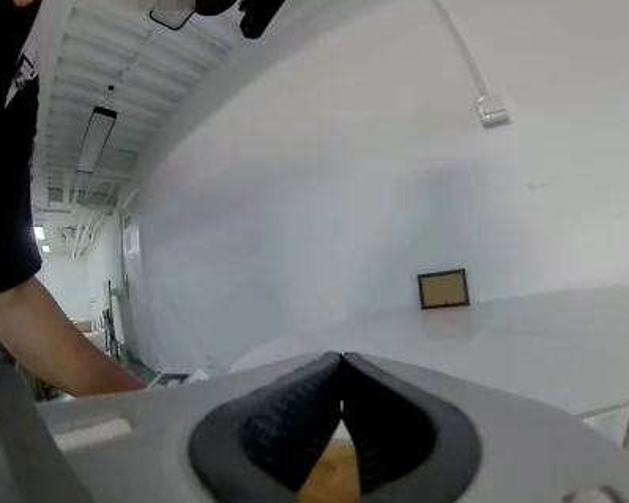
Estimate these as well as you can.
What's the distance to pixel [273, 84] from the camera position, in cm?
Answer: 108.8cm
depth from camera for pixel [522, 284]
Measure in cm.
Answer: 53.3cm
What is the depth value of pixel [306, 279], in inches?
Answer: 38.4in
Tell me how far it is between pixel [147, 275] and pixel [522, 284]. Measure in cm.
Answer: 272.1cm
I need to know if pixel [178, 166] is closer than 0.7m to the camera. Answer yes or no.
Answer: No
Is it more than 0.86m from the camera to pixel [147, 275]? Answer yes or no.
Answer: Yes
